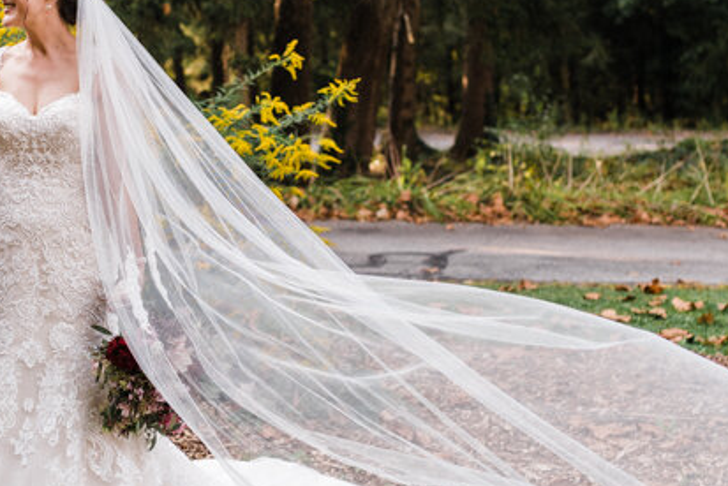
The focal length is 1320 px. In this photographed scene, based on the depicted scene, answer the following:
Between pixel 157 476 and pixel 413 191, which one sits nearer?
pixel 157 476

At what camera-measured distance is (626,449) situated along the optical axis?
370 cm

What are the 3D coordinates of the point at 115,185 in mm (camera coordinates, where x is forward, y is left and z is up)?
(4357, 831, 192)

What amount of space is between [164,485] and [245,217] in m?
1.03

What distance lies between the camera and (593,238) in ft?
42.5

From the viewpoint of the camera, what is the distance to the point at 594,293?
9.91 meters

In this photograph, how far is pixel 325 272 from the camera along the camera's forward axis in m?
4.32

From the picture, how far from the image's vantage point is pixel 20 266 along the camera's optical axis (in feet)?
14.6

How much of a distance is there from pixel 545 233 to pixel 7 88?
9.25 m

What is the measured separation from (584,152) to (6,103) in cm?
1340

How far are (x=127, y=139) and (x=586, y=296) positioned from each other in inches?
229

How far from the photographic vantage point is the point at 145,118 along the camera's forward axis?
14.6 feet

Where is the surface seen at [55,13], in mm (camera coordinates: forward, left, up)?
(4411, 1048, 782)

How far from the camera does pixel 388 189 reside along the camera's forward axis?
14218 mm

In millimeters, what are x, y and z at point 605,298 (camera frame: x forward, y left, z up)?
(9697, -1732, -398)

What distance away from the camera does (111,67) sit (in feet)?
14.3

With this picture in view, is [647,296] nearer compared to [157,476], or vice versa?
[157,476]

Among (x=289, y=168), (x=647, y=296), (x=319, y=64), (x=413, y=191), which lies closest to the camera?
(x=289, y=168)

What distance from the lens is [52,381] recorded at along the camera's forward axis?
14.6 feet

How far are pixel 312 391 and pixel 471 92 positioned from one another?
52.4ft

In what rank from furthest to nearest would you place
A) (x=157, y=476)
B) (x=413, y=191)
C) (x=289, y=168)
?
(x=413, y=191) > (x=289, y=168) > (x=157, y=476)

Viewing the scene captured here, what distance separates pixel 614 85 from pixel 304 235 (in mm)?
32066

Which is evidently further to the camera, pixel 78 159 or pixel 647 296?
pixel 647 296
